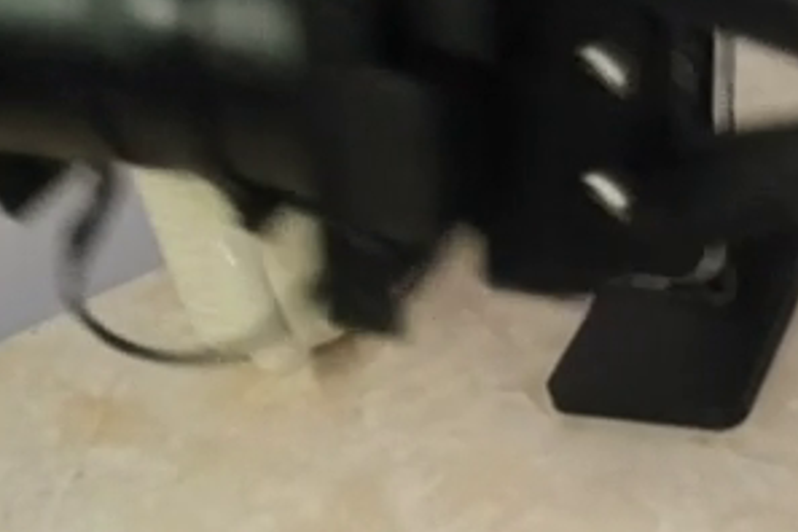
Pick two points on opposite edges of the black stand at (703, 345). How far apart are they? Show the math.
Actual span ≈ 8.6 cm
Endpoints: (555, 401), (795, 312)
Span in the image = √((795 − 555)² + (401 − 312)²) = 256 px
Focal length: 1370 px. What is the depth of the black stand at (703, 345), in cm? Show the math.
Distance = focal length × actual span / span in the image = 1370 × 8.6 / 256 = 46.0 cm
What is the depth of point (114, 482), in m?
0.479
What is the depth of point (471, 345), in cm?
49.8
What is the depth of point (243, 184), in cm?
24.8
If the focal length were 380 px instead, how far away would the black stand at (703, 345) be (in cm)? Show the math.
Distance = focal length × actual span / span in the image = 380 × 8.6 / 256 = 12.8 cm
